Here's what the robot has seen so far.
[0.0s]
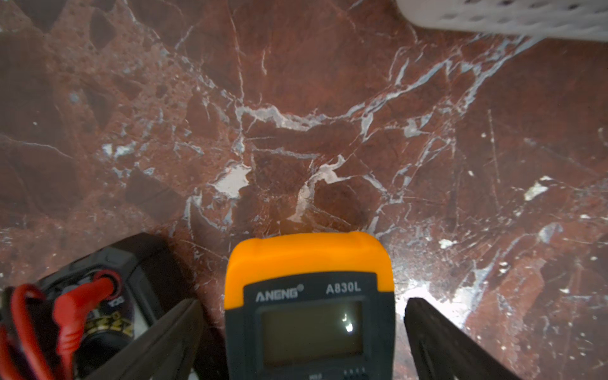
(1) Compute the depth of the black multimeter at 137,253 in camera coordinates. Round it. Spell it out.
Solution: ten centimetres
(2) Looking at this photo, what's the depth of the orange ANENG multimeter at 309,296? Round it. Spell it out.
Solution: eight centimetres
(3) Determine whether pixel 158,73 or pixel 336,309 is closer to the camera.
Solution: pixel 336,309
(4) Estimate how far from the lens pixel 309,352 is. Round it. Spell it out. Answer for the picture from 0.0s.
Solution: nine centimetres
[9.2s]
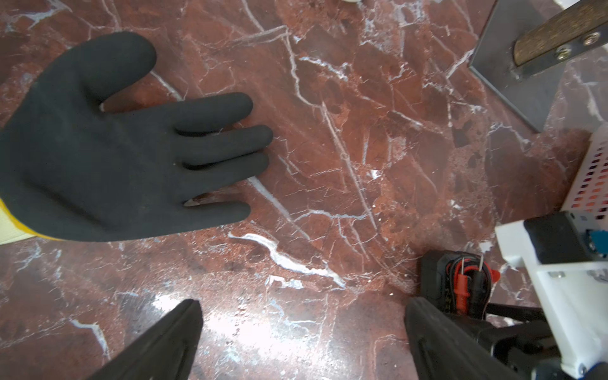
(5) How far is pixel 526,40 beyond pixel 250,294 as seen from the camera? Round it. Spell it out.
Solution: seven centimetres
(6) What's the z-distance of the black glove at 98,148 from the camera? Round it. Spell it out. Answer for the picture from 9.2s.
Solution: fifteen centimetres
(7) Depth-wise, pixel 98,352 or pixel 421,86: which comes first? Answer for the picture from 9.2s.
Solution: pixel 98,352
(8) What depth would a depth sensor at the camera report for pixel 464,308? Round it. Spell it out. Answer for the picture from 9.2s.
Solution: nineteen centimetres
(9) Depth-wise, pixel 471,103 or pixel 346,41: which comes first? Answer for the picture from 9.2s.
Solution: pixel 346,41
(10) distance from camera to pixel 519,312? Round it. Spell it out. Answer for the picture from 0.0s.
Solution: twelve centimetres
